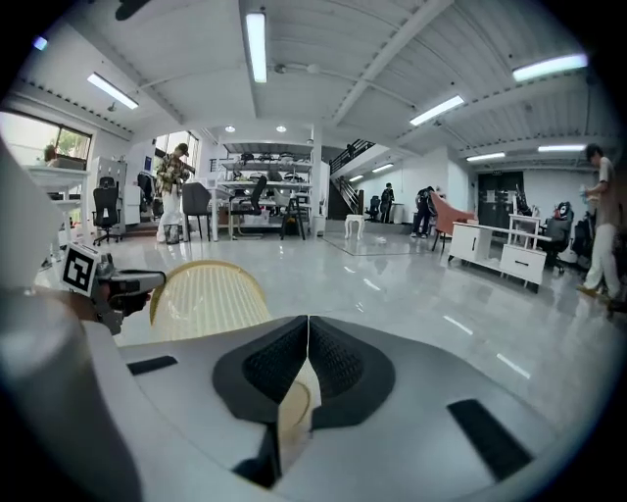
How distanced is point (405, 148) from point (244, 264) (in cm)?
528.9

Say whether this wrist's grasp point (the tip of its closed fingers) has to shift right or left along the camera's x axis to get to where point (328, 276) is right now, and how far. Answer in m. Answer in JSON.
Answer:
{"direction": "right", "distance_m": 0.120}

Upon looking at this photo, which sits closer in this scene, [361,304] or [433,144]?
[361,304]

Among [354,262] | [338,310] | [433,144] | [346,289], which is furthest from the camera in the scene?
[433,144]

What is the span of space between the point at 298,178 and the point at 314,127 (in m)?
1.507

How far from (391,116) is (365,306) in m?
4.158

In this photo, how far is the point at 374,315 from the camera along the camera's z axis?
0.523 metres

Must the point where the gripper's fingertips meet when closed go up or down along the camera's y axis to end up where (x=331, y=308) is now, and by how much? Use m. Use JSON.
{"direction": "down", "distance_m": 0.206}

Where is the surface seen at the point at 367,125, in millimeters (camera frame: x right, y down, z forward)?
(1504, -3150, 3131)

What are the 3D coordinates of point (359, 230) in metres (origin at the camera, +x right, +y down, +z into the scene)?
(0.814, -0.246, 2.421)

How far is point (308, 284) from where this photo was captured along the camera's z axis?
79.3cm

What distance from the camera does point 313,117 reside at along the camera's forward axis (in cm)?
296.1

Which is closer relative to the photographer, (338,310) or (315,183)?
(338,310)

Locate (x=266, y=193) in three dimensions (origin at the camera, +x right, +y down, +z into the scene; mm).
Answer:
(-1000, -1180, 3195)

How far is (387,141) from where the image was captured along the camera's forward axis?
3504 mm

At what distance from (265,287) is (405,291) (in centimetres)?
75.1

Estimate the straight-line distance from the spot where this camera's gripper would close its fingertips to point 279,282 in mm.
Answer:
726

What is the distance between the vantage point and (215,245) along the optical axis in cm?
167.6

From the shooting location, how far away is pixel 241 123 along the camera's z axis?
2.701m

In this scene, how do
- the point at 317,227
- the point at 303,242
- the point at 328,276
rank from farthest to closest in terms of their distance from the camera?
the point at 317,227 > the point at 303,242 > the point at 328,276

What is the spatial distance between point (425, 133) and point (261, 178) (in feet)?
14.288

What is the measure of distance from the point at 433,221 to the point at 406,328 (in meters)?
4.475

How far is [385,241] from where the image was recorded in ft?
7.995

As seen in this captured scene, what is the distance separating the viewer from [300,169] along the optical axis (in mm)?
3016

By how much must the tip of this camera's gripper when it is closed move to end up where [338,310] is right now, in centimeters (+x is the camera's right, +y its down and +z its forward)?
(11.8, 20.9, 45.6)

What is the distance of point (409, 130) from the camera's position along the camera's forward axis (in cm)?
290.5

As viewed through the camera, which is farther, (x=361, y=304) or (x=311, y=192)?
(x=311, y=192)
